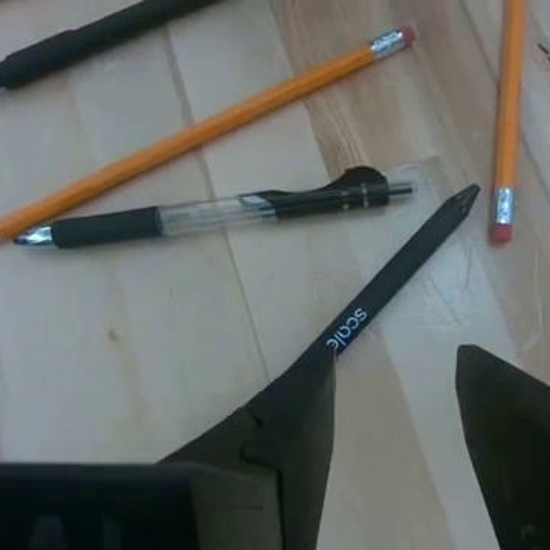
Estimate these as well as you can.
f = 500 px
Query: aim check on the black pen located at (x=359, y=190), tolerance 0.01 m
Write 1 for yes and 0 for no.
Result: 0
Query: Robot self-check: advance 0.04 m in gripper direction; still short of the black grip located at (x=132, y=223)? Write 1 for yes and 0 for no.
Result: 1
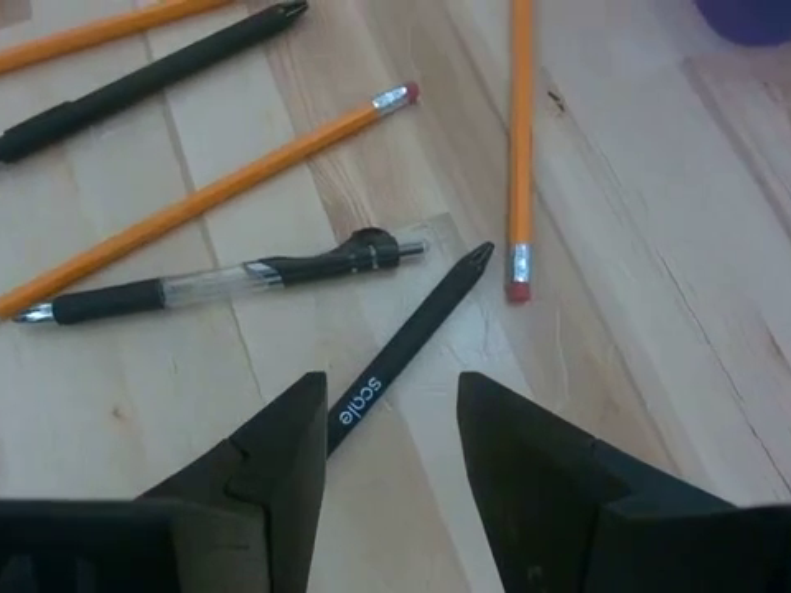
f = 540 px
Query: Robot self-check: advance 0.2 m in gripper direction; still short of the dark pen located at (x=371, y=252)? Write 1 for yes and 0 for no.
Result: 0
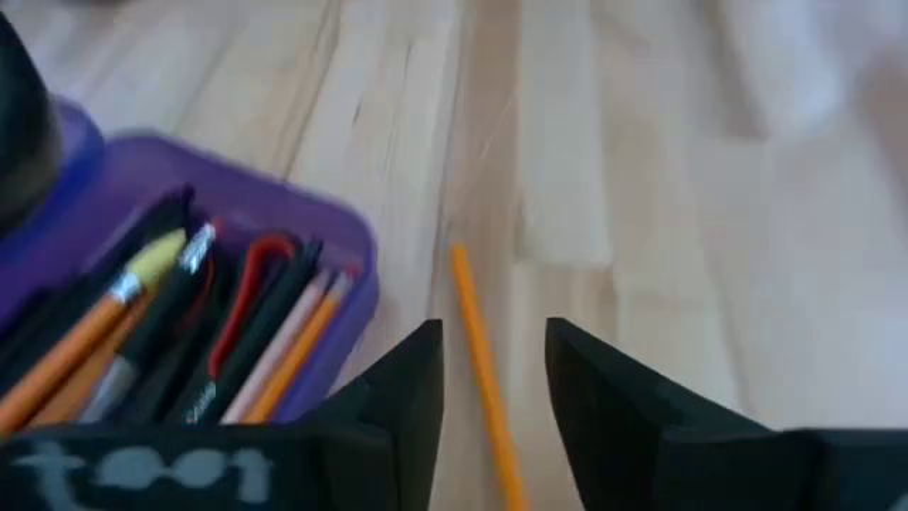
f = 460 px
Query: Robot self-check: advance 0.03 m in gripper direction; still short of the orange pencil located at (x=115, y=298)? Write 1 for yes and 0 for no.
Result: 1
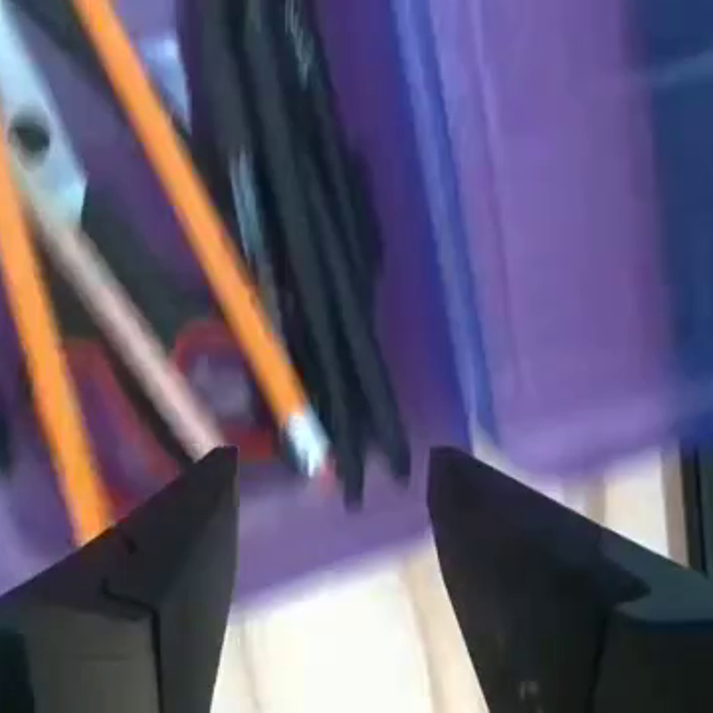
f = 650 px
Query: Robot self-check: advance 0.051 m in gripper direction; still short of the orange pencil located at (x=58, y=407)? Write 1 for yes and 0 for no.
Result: 0
